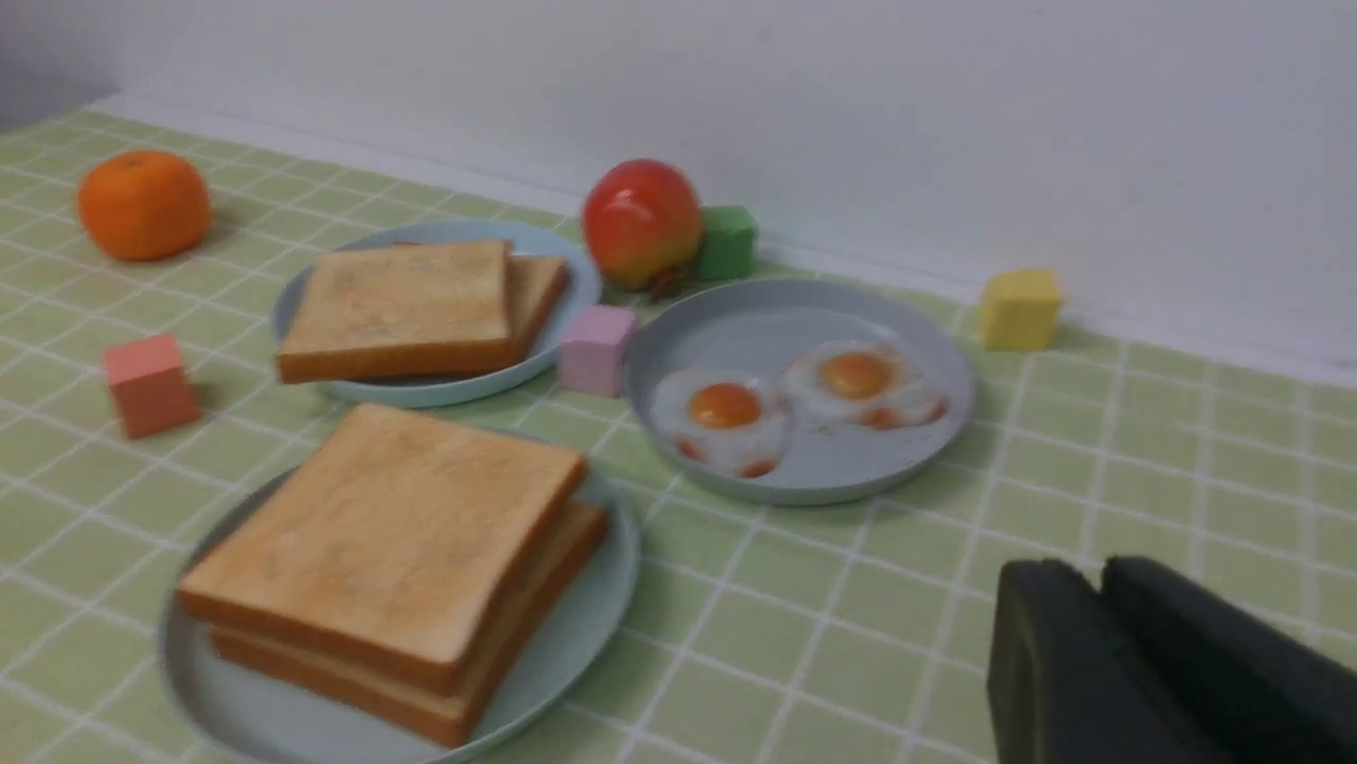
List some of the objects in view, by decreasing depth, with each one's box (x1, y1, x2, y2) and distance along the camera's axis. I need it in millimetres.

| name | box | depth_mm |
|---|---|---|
| green block | [694, 206, 758, 280] | 613 |
| orange fruit | [75, 150, 212, 261] | 610 |
| gray plate | [270, 220, 602, 409] | 594 |
| toast slice | [393, 242, 570, 365] | 583 |
| gray plate | [623, 280, 975, 506] | 578 |
| red apple | [581, 158, 704, 291] | 565 |
| yellow block | [977, 268, 1063, 351] | 550 |
| toast slice | [276, 240, 514, 384] | 526 |
| fried egg | [782, 341, 948, 430] | 522 |
| pink block | [558, 306, 638, 397] | 514 |
| fried egg | [651, 369, 791, 479] | 498 |
| red block | [104, 333, 201, 439] | 488 |
| toast slice | [176, 403, 587, 694] | 378 |
| gray plate | [158, 469, 640, 764] | 364 |
| toast slice | [211, 502, 607, 748] | 347 |

